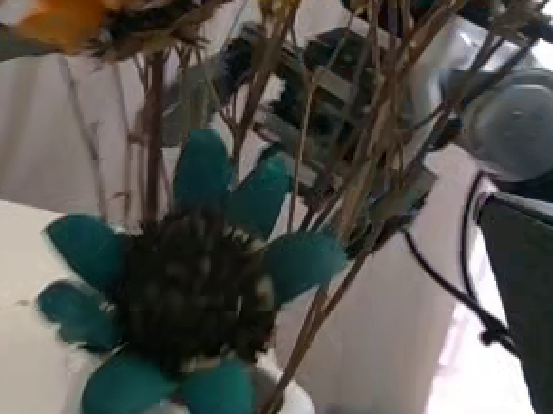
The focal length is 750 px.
Prompt: i need the depth for point (x=464, y=135)
Options: 25.9 inches | 14.9 inches | 8.6 inches | 5.0 inches
Response: 14.9 inches

Prompt: Find the distance between point (x=534, y=118) and the camera.
Options: 14.4 inches | 26.4 inches
Response: 14.4 inches

Prompt: distance camera point (x=198, y=335)
Options: 4.8 inches | 2.6 inches
Response: 4.8 inches

Prompt: Does point (x=255, y=259) lie beyond 12 inches of the camera?
Options: Yes | No
Response: No

